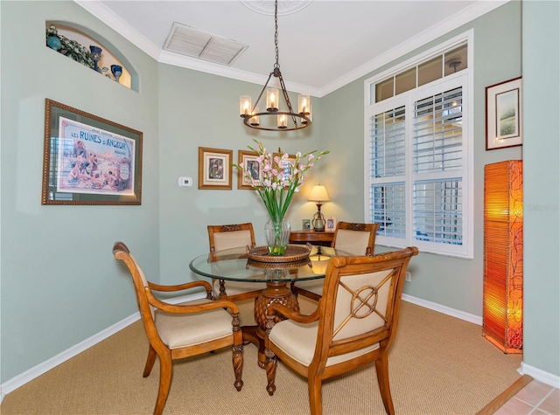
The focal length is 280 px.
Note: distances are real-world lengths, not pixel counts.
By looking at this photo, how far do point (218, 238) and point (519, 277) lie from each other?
2.64 meters

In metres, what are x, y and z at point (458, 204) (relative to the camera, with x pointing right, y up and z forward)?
(1.81, 0.03, 2.90)

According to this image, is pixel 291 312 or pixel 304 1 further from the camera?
pixel 304 1

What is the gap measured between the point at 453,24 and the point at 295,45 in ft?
5.35

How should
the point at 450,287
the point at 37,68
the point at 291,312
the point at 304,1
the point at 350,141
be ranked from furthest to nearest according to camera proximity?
the point at 350,141 → the point at 450,287 → the point at 304,1 → the point at 37,68 → the point at 291,312

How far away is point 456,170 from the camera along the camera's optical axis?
2924 millimetres

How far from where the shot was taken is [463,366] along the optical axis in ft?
6.89

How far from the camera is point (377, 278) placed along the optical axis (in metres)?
1.41

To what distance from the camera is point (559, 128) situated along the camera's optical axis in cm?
186

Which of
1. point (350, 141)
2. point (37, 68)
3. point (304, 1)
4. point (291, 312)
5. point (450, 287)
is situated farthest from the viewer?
point (350, 141)

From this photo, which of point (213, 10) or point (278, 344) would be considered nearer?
point (278, 344)

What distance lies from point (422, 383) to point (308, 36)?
333cm

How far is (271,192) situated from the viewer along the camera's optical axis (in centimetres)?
224

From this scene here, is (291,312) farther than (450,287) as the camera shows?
No

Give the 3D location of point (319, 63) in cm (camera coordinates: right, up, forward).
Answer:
(52, 188, 371)

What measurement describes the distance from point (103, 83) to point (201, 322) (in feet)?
7.60

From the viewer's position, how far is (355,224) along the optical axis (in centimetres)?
296

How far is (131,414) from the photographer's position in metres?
1.65

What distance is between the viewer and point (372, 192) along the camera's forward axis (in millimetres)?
3855

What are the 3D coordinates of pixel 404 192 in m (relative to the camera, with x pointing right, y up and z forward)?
(1.51, 0.18, 3.44)

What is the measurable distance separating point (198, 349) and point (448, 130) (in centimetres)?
305

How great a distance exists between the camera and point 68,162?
227 centimetres

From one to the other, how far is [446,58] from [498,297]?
2.44m
